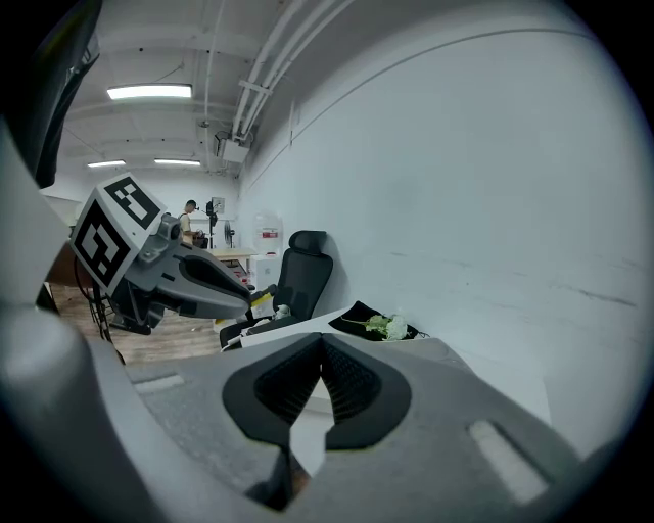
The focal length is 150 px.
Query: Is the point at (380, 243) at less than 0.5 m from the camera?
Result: No
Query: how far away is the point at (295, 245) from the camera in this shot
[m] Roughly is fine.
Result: About 1.14 m from the camera.
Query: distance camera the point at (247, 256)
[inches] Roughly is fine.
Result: Its depth is about 89 in.
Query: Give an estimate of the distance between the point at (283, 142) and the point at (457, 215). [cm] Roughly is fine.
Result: It comes to 195 cm.
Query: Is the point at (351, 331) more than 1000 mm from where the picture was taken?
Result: No
